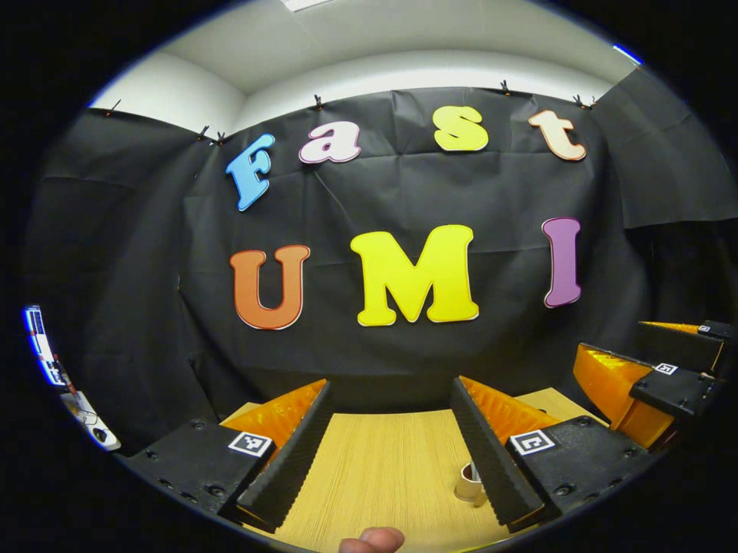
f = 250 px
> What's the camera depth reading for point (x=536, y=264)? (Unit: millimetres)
~332 millimetres
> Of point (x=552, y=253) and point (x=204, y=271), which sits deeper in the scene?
point (x=204, y=271)
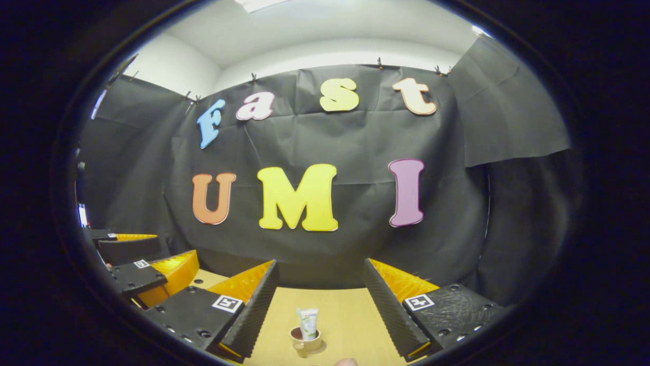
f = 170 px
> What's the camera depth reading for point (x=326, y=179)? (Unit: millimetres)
~661 millimetres
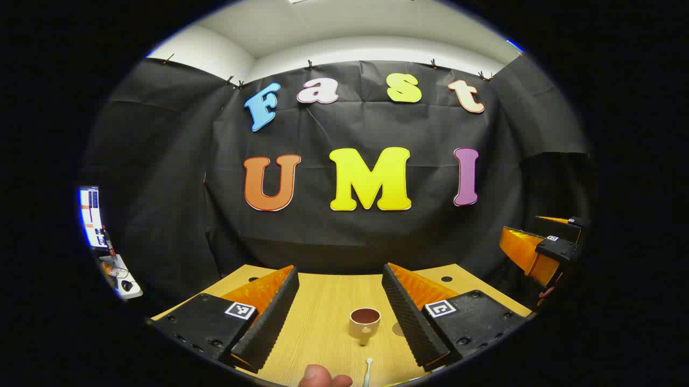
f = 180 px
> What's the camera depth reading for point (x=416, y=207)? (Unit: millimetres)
~692 millimetres
